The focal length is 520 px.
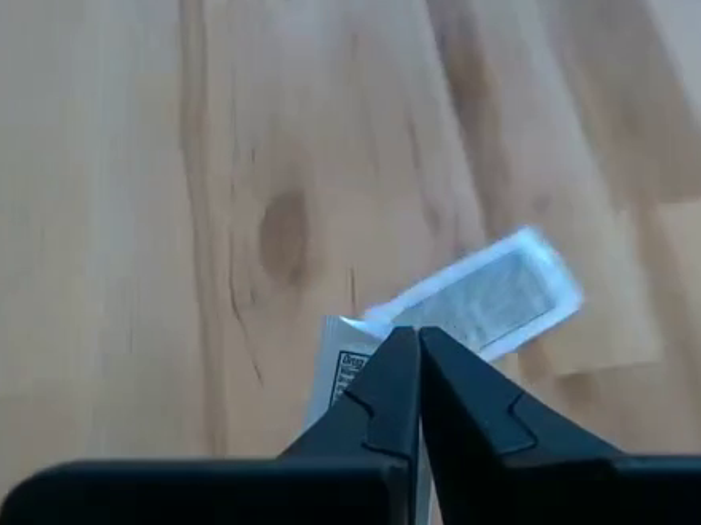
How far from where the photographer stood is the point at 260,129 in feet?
0.61

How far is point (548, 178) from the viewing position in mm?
173

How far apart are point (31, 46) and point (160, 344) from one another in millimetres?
135

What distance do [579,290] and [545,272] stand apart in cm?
1.2

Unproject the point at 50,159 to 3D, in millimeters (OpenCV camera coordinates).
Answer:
(-106, -36, 186)

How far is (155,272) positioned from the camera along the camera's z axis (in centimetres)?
16.9

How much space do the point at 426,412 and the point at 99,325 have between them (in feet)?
0.39

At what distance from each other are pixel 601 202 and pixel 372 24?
11.0 cm

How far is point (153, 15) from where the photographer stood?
20.8 cm

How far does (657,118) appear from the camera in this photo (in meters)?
0.18

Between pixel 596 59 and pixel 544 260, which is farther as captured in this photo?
pixel 596 59

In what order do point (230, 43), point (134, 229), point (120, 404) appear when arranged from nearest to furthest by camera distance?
point (120, 404) → point (134, 229) → point (230, 43)

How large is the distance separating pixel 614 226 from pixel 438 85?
0.08 meters

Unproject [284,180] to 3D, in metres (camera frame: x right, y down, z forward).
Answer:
(-0.022, -0.028, 0.179)

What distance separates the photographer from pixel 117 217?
0.580ft

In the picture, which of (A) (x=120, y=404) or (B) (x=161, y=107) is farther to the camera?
(B) (x=161, y=107)

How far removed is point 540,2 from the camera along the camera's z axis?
0.660 feet

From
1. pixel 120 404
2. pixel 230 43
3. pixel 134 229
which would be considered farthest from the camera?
pixel 230 43

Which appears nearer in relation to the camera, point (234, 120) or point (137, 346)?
point (137, 346)

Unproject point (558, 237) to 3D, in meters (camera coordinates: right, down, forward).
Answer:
(0.068, -0.008, 0.166)

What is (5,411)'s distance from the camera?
15.6cm

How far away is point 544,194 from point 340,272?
0.07 meters

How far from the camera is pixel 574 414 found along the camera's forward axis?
0.15 meters
